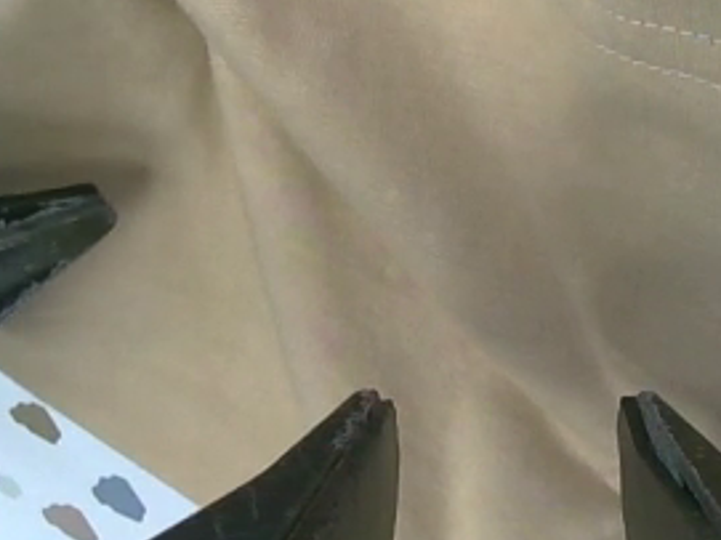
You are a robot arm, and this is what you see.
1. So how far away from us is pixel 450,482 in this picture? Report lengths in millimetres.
Approximately 192 millimetres.
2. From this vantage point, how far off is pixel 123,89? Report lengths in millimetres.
202 millimetres or so.
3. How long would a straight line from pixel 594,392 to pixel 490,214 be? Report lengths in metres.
My estimate is 0.035 metres.
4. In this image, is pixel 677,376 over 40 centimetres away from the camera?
no
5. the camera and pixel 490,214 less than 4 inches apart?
no
